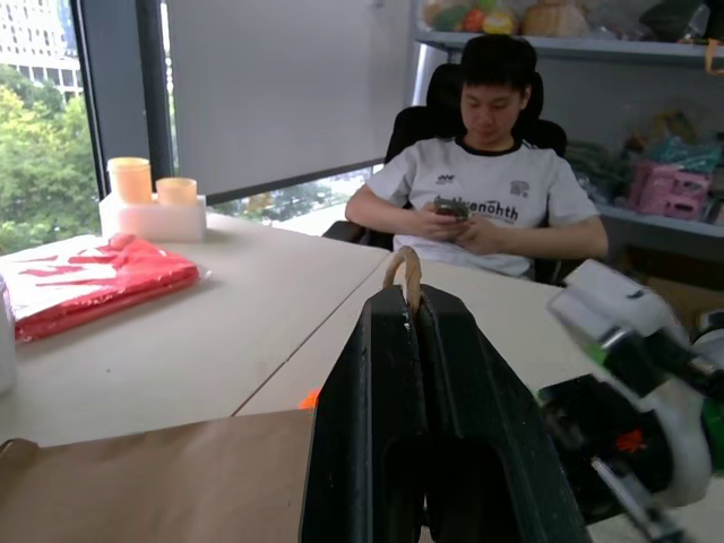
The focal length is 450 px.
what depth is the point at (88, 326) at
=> Around 45.6 cm.
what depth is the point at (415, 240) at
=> Estimated at 109.4 cm.
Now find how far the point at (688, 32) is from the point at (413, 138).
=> roughly 77.0 cm
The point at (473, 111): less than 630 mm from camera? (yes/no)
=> no
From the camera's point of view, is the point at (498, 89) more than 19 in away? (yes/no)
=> yes
